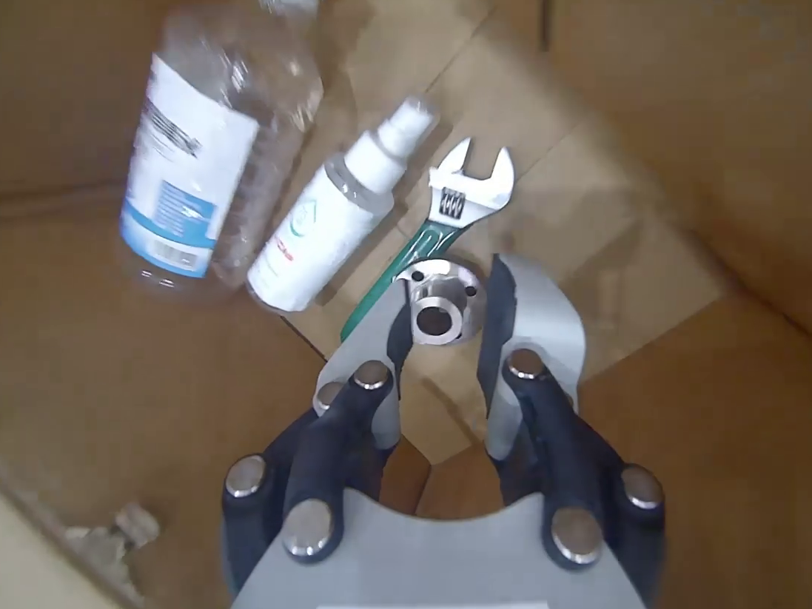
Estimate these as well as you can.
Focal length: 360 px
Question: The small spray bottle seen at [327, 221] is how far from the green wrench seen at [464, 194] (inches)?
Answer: 2.7 inches

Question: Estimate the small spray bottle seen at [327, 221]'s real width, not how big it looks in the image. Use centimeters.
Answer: 3.6 centimeters

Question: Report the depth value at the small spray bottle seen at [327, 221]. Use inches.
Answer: 6.7 inches

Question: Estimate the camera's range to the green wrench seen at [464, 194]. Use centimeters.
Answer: 17.7 centimeters

